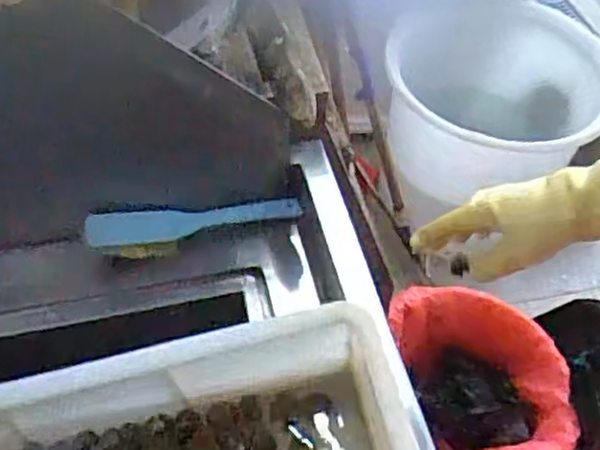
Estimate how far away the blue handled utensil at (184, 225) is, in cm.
70.9
